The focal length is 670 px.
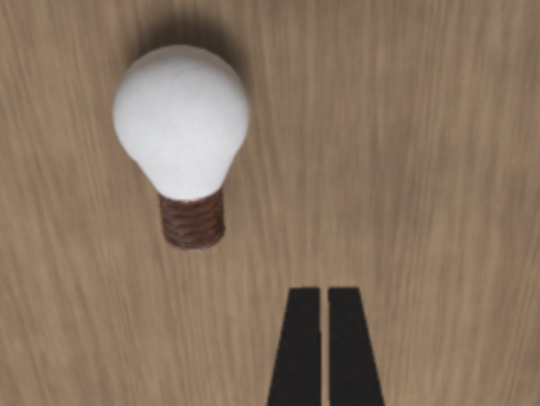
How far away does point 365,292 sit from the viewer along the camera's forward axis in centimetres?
33.1

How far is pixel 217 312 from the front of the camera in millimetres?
340

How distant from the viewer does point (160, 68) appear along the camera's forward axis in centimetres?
23.1

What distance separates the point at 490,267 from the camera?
32.1 cm

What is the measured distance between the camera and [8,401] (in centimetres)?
37.6

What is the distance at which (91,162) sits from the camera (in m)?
0.29

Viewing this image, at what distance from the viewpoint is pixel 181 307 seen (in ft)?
1.11
